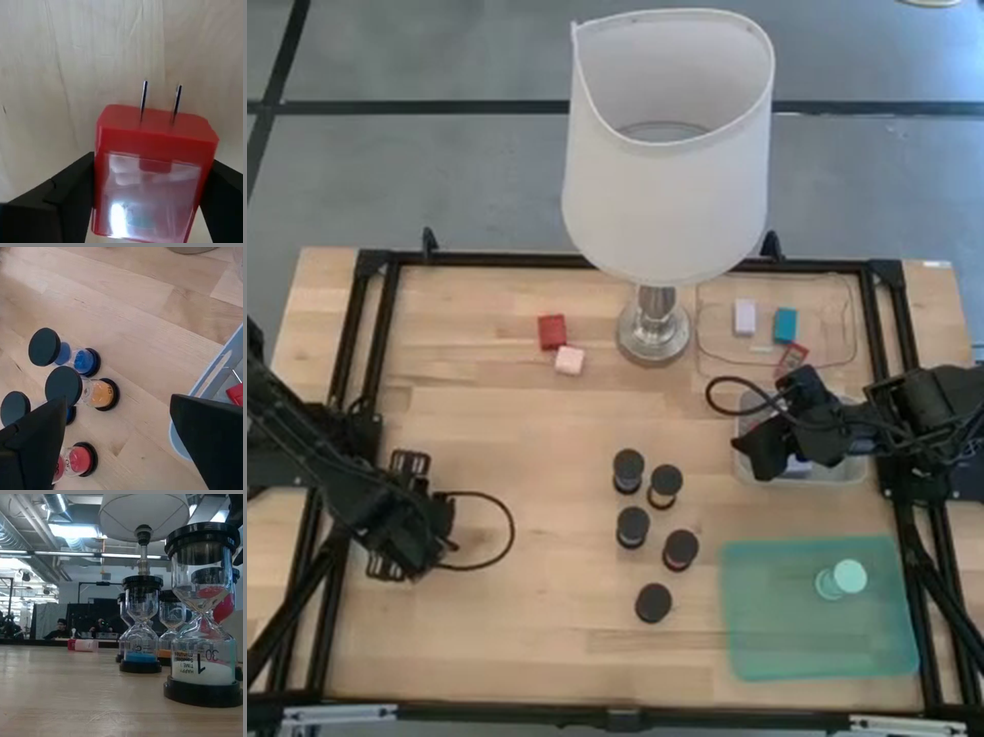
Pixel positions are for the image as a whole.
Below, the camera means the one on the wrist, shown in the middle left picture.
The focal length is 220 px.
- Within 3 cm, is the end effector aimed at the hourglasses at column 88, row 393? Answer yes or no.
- No
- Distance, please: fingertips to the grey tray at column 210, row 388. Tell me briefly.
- About 14.6 cm straight-line.
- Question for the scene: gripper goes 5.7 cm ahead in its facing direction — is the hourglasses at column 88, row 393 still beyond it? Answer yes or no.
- Yes
